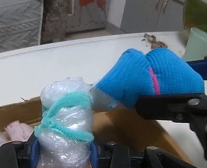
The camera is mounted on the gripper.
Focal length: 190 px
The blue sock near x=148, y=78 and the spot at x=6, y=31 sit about thirty-seven inches from each other.
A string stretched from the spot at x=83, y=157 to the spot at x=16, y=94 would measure six inches.
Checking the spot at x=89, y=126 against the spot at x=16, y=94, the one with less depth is the spot at x=89, y=126.
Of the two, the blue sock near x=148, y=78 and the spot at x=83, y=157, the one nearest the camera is the spot at x=83, y=157.
